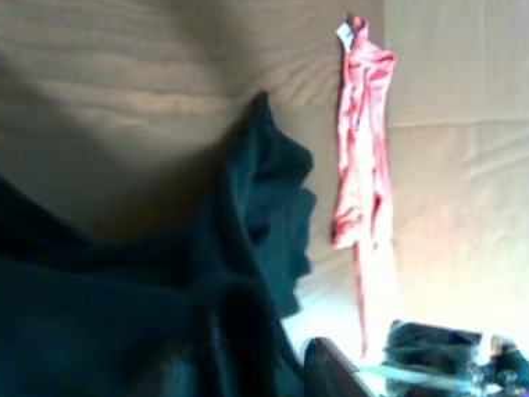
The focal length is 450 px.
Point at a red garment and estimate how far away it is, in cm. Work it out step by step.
Pixel: (364, 211)
Edge pixels: (362, 19), (367, 350)
Span in pixels = sqrt((367 - 362)^2 + (350 - 19)^2) = 331 px
Actual span: about 56.3 cm
Distance = focal length * actual span / span in pixels = 450 * 56.3 / 331 = 76.5 cm
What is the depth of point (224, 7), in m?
0.43
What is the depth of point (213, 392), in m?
0.09
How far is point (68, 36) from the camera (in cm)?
29.0
